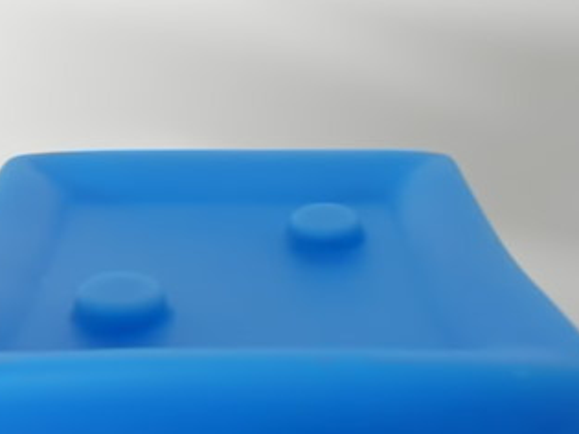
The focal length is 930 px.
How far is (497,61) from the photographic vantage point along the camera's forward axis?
252mm

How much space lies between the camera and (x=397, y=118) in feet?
0.843

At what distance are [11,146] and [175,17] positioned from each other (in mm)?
59

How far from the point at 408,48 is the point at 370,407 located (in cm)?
19.0

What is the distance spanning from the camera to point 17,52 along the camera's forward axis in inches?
9.73

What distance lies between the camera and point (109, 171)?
104mm

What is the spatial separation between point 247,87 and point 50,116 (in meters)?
0.055

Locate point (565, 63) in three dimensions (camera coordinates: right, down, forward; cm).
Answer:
(7.4, -4.2, 25.3)

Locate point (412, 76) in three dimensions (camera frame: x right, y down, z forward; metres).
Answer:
(0.034, -0.038, 0.253)

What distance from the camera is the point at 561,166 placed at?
0.863ft

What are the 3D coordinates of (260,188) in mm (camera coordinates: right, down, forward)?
(-3, -3, 105)

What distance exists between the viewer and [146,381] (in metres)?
0.070

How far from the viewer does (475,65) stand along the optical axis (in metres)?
0.252

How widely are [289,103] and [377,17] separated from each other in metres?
0.033

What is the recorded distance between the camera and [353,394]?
71 mm

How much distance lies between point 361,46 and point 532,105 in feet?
0.164

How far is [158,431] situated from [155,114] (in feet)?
0.626

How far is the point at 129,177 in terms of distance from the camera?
104 millimetres
